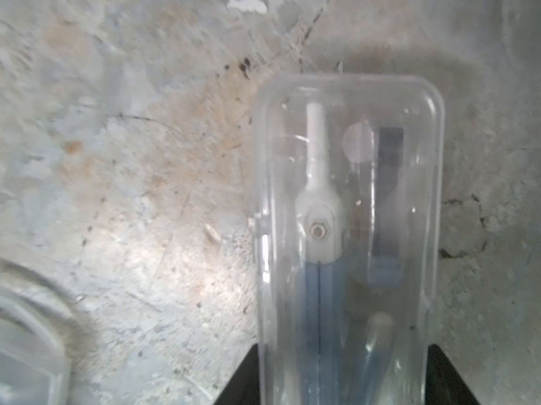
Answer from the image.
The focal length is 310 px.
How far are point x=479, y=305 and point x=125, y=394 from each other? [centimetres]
12.4
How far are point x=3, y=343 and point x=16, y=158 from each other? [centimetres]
5.4
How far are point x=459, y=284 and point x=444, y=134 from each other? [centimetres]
4.9
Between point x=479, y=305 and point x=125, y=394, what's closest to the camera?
point x=479, y=305
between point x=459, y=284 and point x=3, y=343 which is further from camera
point x=3, y=343
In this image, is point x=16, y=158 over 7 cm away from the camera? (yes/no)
Yes
